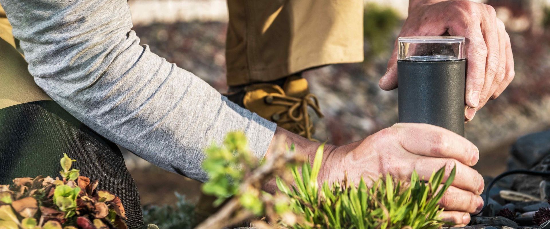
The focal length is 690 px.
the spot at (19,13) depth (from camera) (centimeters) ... 67.5
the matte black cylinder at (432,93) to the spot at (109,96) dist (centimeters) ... 31.8
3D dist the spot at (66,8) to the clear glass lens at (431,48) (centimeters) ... 36.0
